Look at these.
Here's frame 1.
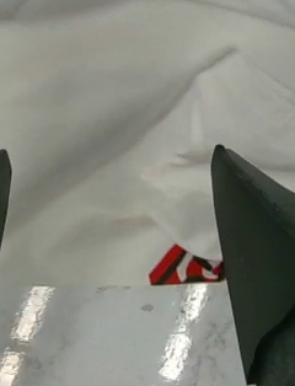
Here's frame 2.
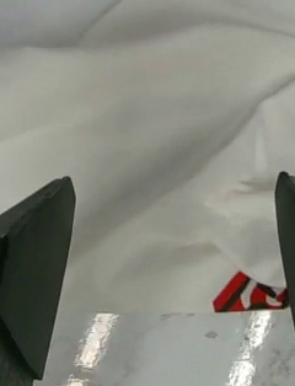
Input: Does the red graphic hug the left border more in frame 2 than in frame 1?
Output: No.
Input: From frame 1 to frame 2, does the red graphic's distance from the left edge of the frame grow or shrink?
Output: Grow.
